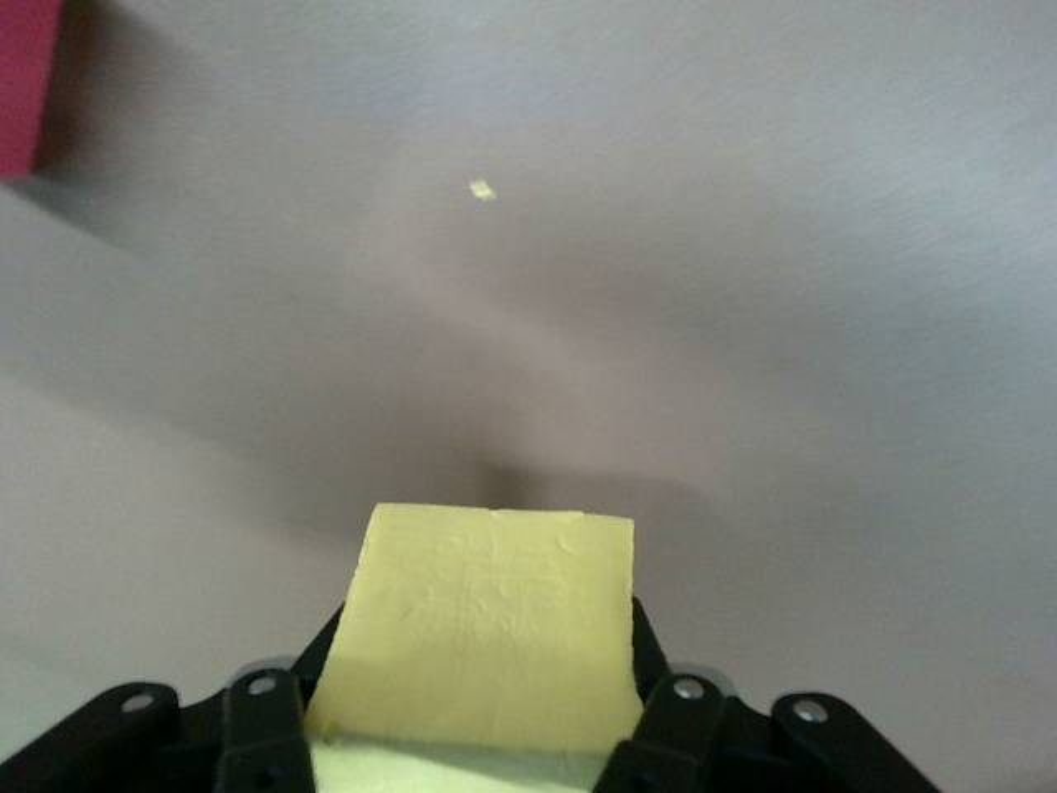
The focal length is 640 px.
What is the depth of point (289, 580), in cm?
23.3
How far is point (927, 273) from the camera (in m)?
0.166
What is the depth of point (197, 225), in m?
0.178
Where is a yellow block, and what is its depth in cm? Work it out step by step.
Location: (483, 635)
Opposite edges: (342, 618), (630, 636)
Span in the image = √((630 - 342)² + (636 - 618)²) = 289 px
Physical span ≈ 5.8 cm
Distance = focal length × physical span / span in the image = 640 × 5.8 / 289 = 12.8 cm
